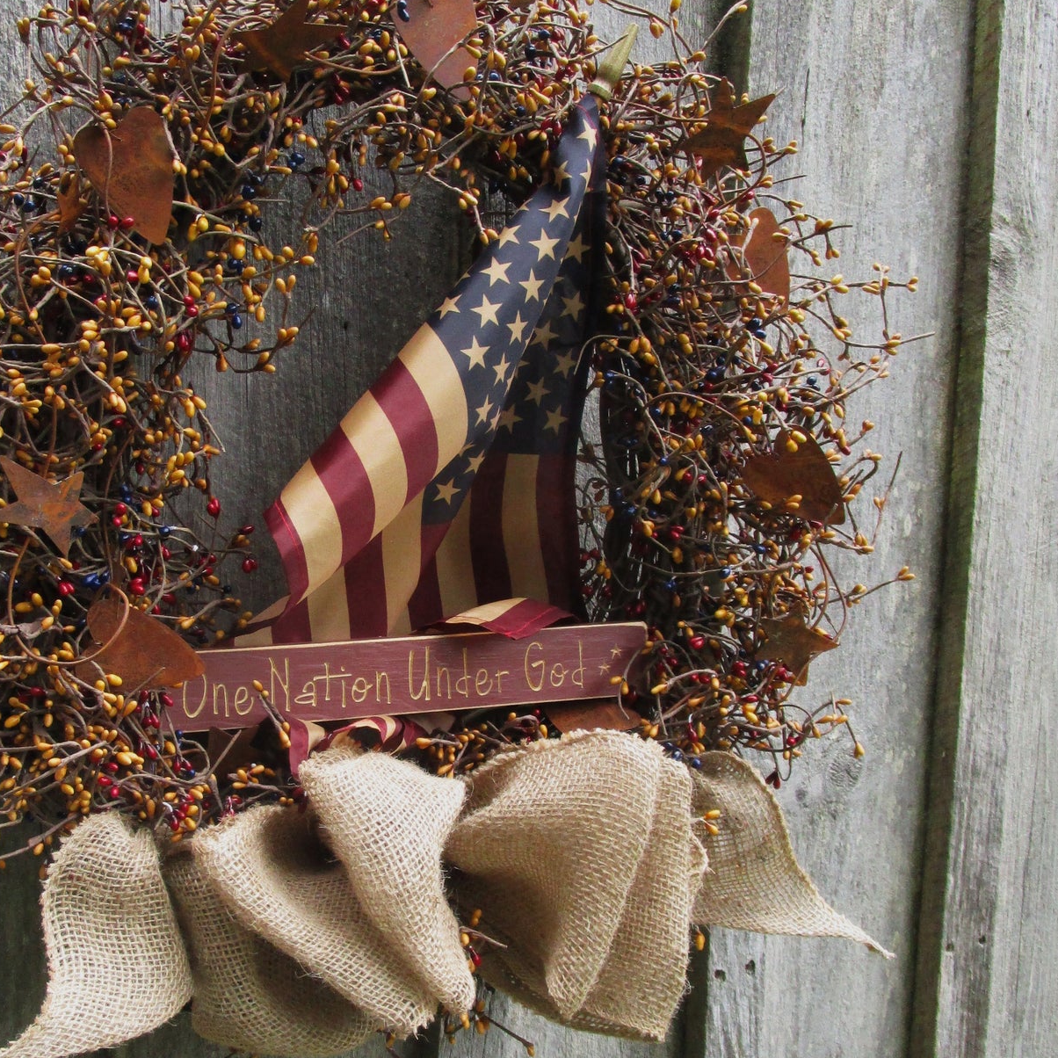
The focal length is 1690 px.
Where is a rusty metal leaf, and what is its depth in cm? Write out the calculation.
Pixel: (133, 170)
Edges: (117, 122), (161, 241)
Size in pixels = sqrt((161 - 117)^2 + (241 - 122)^2) = 127 px
Actual size: about 5.6 cm
Distance from the camera = focal length * actual size / size in pixels = 1690 * 5.6 / 127 = 74.5 cm
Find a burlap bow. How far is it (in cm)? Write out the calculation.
Pixel: (410, 892)
Edges: (54, 956), (792, 852)
Size in pixels = sqrt((792 - 54)^2 + (956 - 852)^2) = 745 px
Actual size: about 35.1 cm
Distance from the camera = focal length * actual size / size in pixels = 1690 * 35.1 / 745 = 79.6 cm
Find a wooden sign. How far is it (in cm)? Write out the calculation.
Pixel: (409, 674)
Edges: (170, 693), (634, 654)
Size in pixels = sqrt((634 - 170)^2 + (693 - 654)^2) = 466 px
Actual size: about 23.3 cm
Distance from the camera = focal length * actual size / size in pixels = 1690 * 23.3 / 466 = 84.5 cm
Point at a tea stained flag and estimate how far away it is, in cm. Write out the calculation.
Pixel: (460, 444)
Edges: (345, 638), (595, 102)
Size in pixels = sqrt((595 - 345)^2 + (638 - 102)^2) = 591 px
Actual size: about 31.0 cm
Distance from the camera = focal length * actual size / size in pixels = 1690 * 31.0 / 591 = 88.6 cm
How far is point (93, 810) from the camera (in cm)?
76.3
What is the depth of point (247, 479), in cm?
93.0
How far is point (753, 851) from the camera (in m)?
0.897
